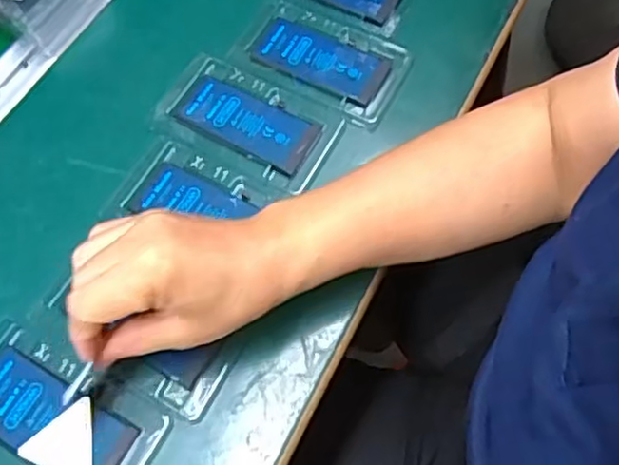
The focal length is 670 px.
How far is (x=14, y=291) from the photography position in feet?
1.44

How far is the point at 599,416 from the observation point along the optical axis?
26.9 centimetres

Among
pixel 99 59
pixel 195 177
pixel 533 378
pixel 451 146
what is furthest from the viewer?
pixel 99 59

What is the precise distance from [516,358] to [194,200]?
22.6cm

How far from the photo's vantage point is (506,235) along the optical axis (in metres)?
0.43

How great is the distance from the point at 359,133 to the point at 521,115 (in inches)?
4.58

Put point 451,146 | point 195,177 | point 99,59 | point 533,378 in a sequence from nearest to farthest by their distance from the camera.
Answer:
1. point 533,378
2. point 451,146
3. point 195,177
4. point 99,59

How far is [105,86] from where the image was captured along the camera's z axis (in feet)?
1.63

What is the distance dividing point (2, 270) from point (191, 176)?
13.5 centimetres

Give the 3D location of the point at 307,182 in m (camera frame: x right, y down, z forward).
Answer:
(-0.001, -0.036, 0.462)

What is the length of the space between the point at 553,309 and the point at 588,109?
124 millimetres

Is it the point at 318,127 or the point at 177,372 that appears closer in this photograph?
the point at 177,372

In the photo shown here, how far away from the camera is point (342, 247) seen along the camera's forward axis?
0.38 metres

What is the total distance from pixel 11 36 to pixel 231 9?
0.18 metres

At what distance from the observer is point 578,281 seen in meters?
0.32

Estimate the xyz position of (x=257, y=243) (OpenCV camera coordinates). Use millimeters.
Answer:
(-28, 5, 366)

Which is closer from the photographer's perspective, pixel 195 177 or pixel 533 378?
pixel 533 378

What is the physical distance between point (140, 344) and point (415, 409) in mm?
272

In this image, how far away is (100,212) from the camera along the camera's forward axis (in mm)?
457

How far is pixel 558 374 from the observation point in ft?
1.02

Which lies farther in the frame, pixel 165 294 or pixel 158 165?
pixel 158 165

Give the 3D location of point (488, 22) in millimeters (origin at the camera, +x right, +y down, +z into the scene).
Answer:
(143, -167, 514)

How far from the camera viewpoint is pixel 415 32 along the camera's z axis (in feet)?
1.66
